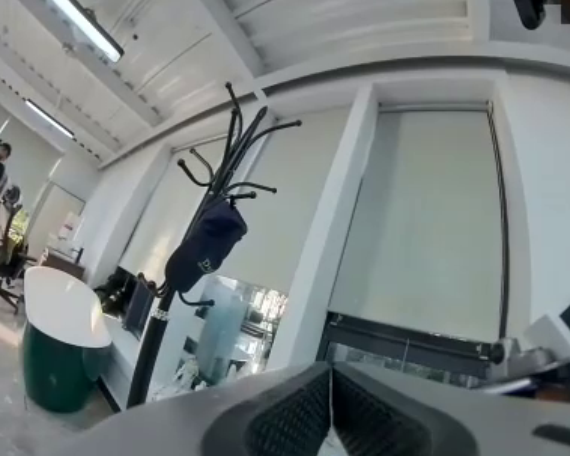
**Can you measure the spot at (304, 215) to the spot at (263, 268)? [meters]**
Approximately 0.36 metres

**From the camera's point of view, which is nearer: the spot at (263, 268) or the spot at (451, 318)?**
The spot at (451, 318)

**Find the distance between the spot at (250, 313) and the camera. [meters]**
Approximately 1.53 metres

**What's the camera depth reading for the spot at (304, 215)? [meters]**
Approximately 1.25 metres

**Find which of the spot at (233, 122) and the spot at (364, 121) lies farther from the camera.**
The spot at (364, 121)

**Along the viewing direction, how far away is the spot at (421, 50)? [meters]**
Approximately 1.10 metres

